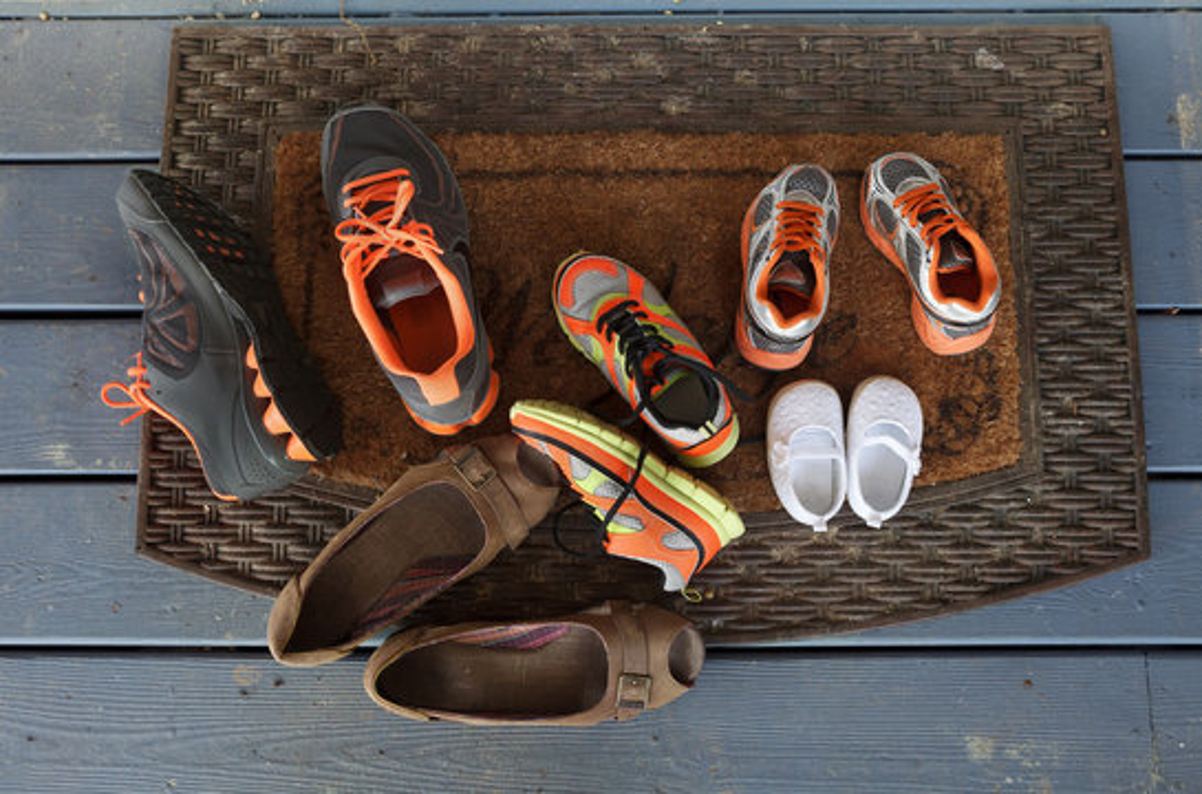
camera to the brown suede flat shoe at (541, 669) distance pls

Approximately 26.1 inches.

Using depth, how far is the black sneaker with orange sole at (219, 345) from the brown suede flat shoe at (541, 669)?

Approximately 13.6 inches.

Tell me the distance from the camera to the doormat at (731, 95).

Approximately 28.1 inches.

distance the grey and orange sneaker at (406, 263) and the doormat at (731, 95)

Approximately 11.9 inches.

The grey and orange sneaker at (406, 263): more than 50 inches from the lens or not?

Nope.

how far is it the surface at (294, 245) to the surface at (1088, 501)

Approximately 26.2 inches.

Is the black sneaker with orange sole at (219, 345) at less than 10 inches from the camera?

Nope.

What is the direct line distance between the surface at (477, 168) and the surface at (945, 373)?

Approximately 16.2 inches.

